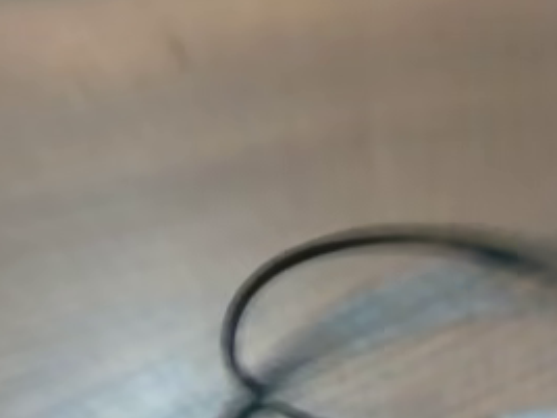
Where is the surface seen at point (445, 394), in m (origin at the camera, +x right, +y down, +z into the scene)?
(0.078, 0.088, 0.326)

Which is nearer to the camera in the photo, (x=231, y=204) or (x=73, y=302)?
(x=73, y=302)

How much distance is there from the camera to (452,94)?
0.45 metres

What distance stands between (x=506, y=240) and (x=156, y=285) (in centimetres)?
19.4

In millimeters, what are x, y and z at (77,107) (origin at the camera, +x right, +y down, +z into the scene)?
(-112, -57, 371)

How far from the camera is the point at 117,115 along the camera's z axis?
37.4 cm

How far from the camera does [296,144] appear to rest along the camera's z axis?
1.287ft

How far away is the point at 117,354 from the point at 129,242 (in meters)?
0.06

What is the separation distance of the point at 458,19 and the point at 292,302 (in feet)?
0.84

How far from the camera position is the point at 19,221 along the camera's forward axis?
1.058 ft

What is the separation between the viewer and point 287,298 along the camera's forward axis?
335 millimetres

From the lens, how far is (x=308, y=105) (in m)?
0.41

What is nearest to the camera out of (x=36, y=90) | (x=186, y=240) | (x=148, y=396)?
(x=148, y=396)

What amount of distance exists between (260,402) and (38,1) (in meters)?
0.28

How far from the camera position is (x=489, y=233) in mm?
388

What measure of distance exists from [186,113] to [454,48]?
19.2 centimetres

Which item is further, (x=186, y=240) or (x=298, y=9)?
(x=298, y=9)

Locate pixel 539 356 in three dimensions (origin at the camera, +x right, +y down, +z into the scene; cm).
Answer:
(12.8, 7.4, 35.1)

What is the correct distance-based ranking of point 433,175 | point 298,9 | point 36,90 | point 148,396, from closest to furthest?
1. point 148,396
2. point 36,90
3. point 433,175
4. point 298,9

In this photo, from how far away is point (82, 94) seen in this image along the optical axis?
1.235 ft

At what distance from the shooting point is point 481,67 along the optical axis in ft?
1.52

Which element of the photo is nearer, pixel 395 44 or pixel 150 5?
pixel 150 5

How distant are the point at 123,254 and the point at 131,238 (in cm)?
1.1
